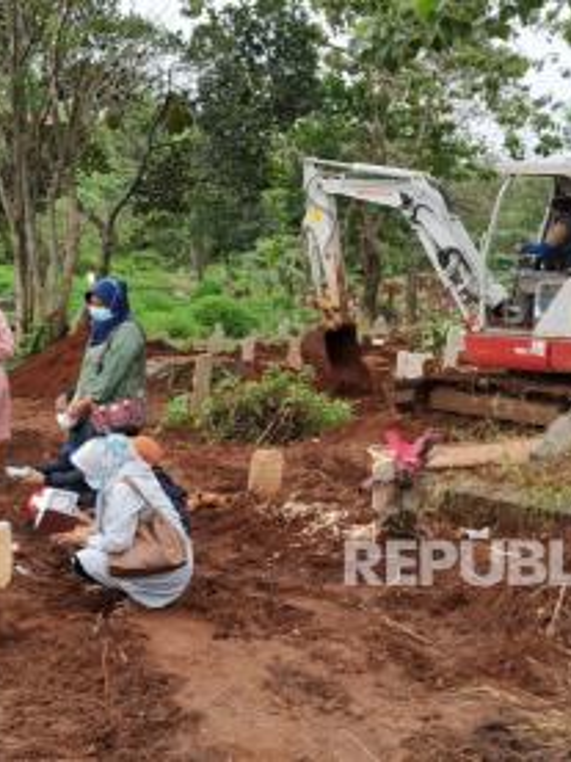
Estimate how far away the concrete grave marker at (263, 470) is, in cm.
838.3
